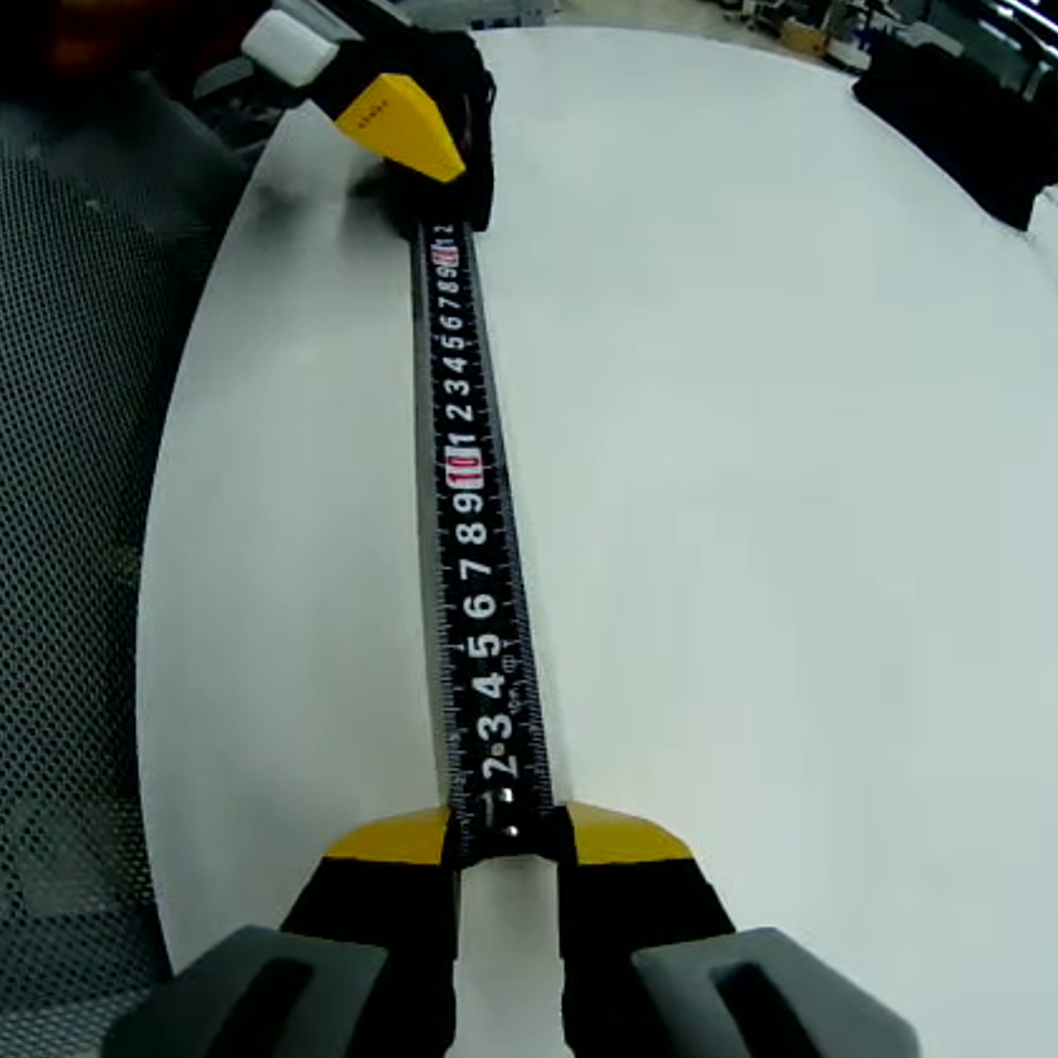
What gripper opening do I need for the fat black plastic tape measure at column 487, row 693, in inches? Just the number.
0.9

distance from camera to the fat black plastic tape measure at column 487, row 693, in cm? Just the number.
12.4

